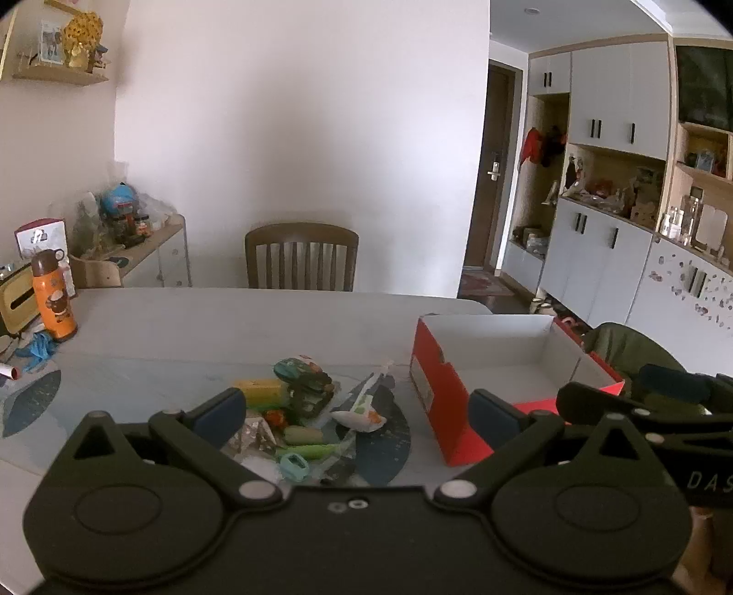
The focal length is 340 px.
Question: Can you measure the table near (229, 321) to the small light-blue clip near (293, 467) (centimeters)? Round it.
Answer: 39 centimetres

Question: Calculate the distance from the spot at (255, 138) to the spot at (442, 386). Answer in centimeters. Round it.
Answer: 118 centimetres

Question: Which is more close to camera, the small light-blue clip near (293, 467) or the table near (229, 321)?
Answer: the small light-blue clip

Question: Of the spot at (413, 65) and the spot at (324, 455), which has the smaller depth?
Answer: the spot at (324, 455)

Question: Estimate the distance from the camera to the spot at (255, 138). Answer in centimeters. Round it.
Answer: 116 centimetres

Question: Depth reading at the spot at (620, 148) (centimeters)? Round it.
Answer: 114 centimetres

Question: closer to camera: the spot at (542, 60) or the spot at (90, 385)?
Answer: the spot at (90, 385)

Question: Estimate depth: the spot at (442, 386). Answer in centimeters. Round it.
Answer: 41 centimetres

